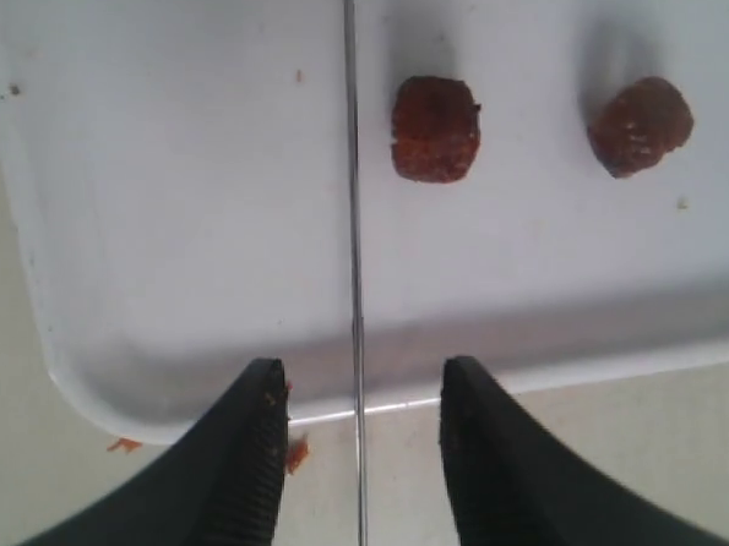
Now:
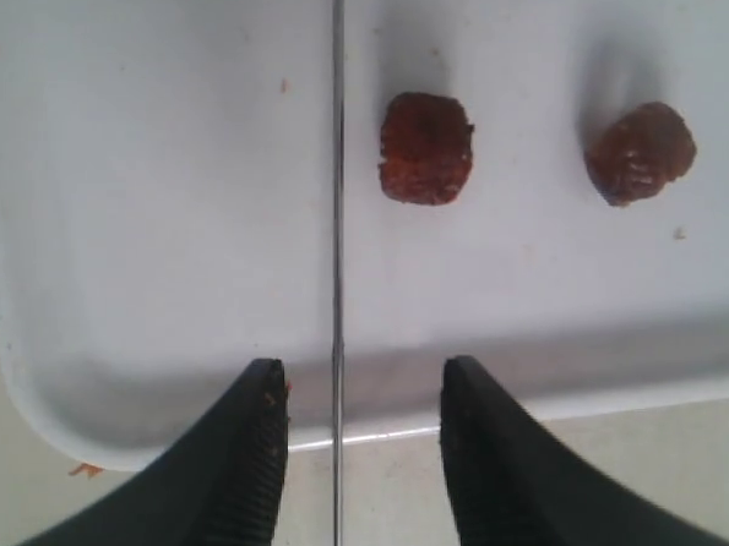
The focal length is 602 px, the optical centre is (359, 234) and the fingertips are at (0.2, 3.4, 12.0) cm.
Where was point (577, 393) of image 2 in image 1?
[586, 358]
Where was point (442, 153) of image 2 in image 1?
[451, 132]
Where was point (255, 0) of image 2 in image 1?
out of view
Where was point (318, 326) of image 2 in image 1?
[338, 304]
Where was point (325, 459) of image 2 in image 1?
[347, 429]
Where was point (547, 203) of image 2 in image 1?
[552, 177]
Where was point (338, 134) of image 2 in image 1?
[352, 119]
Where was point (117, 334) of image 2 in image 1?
[150, 315]
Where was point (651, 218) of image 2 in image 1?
[653, 188]
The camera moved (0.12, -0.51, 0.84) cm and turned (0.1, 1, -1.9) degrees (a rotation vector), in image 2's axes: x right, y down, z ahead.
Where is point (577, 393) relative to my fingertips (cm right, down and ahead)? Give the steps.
In image 1: (586, 358)
Lens distortion: small
Without the rotation = (586, 358) rotated by (-0.1, -1, 1.9) degrees = (570, 366)
Disparity in y = 366 − 393 = -27 px
Pixels from centre = 366 − 234 = 132 px
Depth = (focal length × move down − pixels from centre × move ahead) / disparity = (602 × (-0.51) − 132 × 0.84) / (-27) = (-307.02 − 110.88) / (-27) = -417.9 / (-27) = 15.5 cm
Right of the camera = (x − centre x) × depth / focal length = (577 − 359) × 15.5 / 602 = 5.6 cm
Down from the camera = (y − centre y) × depth / focal length = (393 − 234) × 15.5 / 602 = 4.1 cm
From the fingertips = (right, down, depth) − fingertips = (5.6, 4.1, 15.5) − (0.2, 3.4, 12.0) = (5.4, 0.7, 3.5) cm
Would closing now pinch that exact spot? no
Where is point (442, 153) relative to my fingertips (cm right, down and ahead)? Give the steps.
In image 1: (451, 132)
Lens distortion: small
Without the rotation = (451, 132) rotated by (-0.1, -1, 1.9) degrees = (444, 136)
Disparity in y = 136 − 153 = -17 px
Pixels from centre = 136 − 234 = -98 px
Depth = (focal length × move down − pixels from centre × move ahead) / disparity = (602 × (-0.51) − (-98) × 0.84) / (-17) = (-307.02 − (-82.32)) / (-17) = -224.7 / (-17) = 13.2 cm
Right of the camera = (x − centre x) × depth / focal length = (442 − 359) × 13.2 / 602 = 1.8 cm
Down from the camera = (y − centre y) × depth / focal length = (153 − 234) × 13.2 / 602 = -1.8 cm
From the fingertips = (right, down, depth) − fingertips = (1.8, -1.8, 13.2) − (0.2, 3.4, 12.0) = (1.6, -5.2, 1.2) cm
Would closing now pinch that exact spot? no
